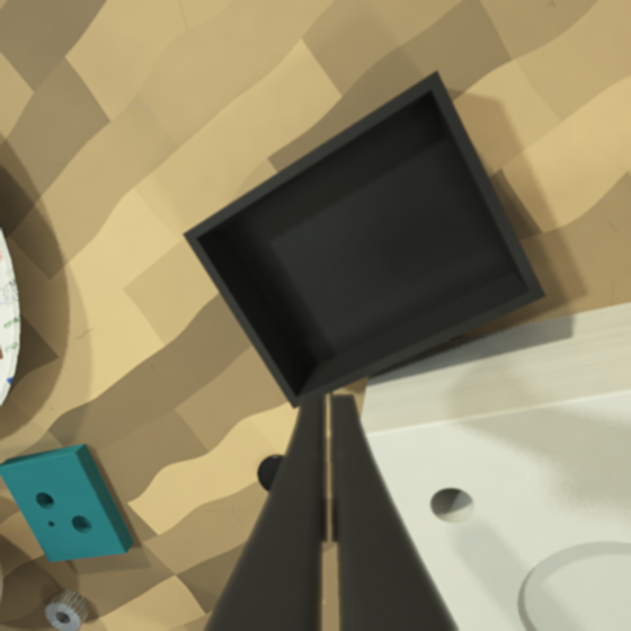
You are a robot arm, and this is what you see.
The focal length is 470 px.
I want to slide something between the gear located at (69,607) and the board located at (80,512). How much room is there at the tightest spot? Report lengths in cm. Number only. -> 2.9
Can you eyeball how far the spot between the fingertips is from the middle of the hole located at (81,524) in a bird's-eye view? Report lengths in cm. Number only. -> 19.7
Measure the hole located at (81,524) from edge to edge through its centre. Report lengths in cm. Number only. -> 1.2
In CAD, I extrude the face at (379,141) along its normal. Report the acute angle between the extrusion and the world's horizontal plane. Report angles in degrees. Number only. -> 90
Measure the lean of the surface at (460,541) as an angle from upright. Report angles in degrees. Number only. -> 90
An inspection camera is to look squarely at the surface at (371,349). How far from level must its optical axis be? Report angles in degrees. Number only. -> 0
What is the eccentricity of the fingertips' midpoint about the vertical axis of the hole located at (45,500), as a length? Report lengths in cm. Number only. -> 20.5
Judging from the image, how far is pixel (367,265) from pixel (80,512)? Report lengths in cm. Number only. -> 20.4
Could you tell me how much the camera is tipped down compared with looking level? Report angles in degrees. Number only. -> 69
